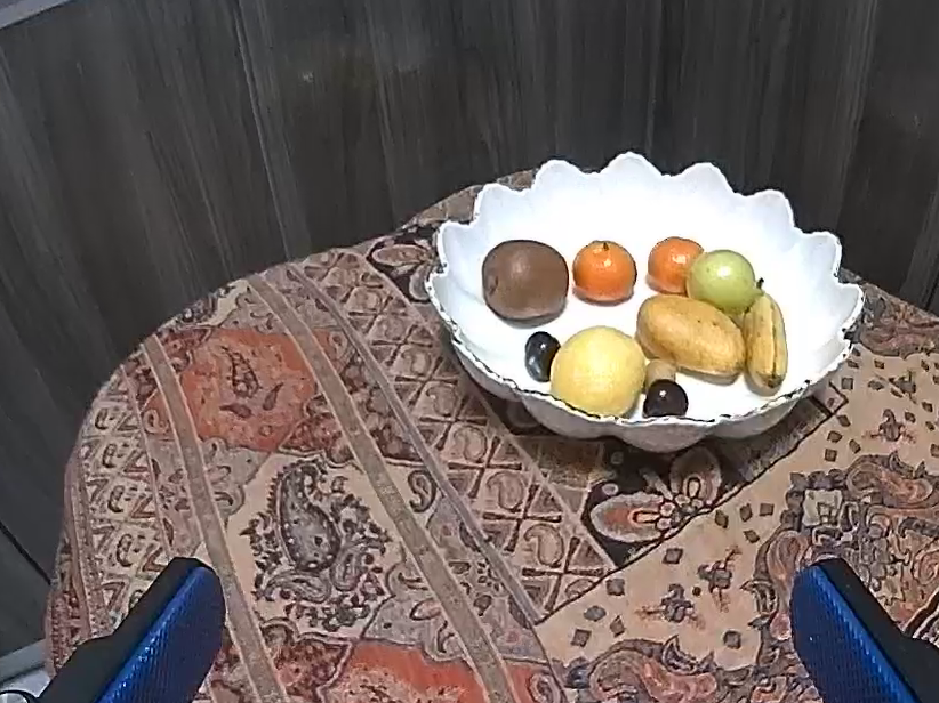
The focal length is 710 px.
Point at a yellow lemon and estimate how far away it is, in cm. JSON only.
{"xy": [596, 372], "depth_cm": 39.3}
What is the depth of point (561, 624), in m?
0.33
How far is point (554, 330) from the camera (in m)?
0.49
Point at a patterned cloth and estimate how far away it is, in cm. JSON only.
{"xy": [401, 686], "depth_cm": 30.7}
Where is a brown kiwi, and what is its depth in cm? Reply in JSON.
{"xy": [526, 281], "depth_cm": 46.5}
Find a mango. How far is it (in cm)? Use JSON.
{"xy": [688, 334], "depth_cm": 43.6}
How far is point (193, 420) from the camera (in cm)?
44.0
